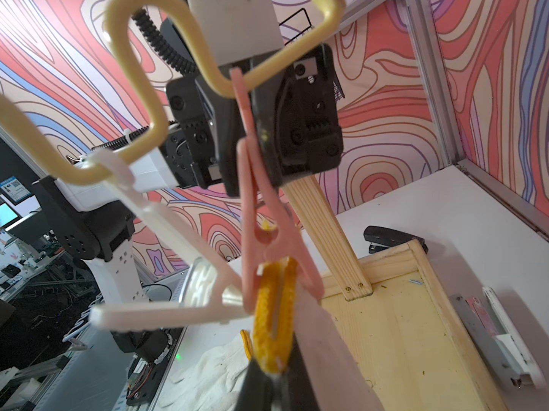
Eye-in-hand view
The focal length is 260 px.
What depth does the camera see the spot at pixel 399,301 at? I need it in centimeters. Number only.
40
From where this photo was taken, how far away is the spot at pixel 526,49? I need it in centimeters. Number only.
32
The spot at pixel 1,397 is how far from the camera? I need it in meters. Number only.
0.85
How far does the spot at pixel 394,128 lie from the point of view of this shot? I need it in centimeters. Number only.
61
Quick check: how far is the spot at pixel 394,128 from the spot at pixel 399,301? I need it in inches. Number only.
16
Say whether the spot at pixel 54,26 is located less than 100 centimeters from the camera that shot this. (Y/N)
Y.
